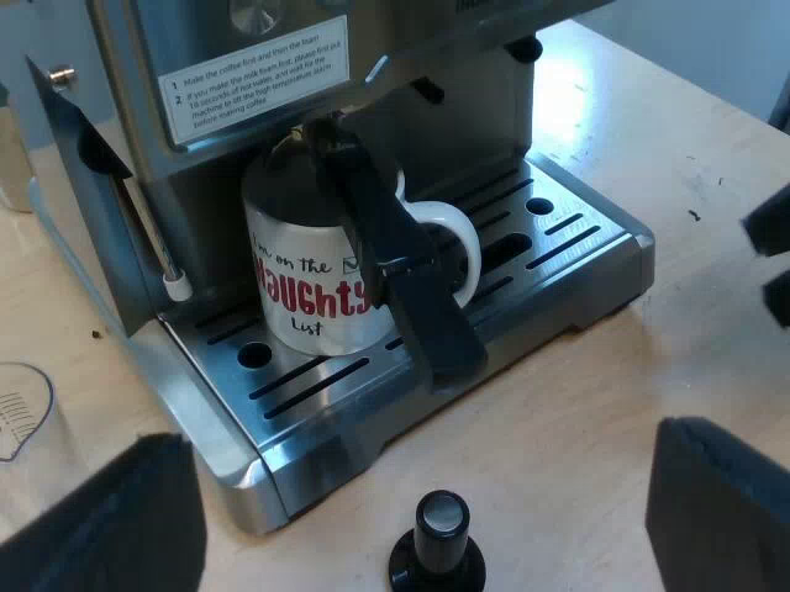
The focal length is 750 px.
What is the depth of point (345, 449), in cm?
39.7
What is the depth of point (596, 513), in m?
0.417
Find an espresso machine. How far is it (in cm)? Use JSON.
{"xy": [146, 101], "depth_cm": 22.7}
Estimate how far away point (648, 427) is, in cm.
45.7
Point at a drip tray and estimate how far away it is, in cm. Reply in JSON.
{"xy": [565, 262], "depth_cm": 47.3}
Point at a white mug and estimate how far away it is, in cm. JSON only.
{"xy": [319, 311], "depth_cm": 38.6}
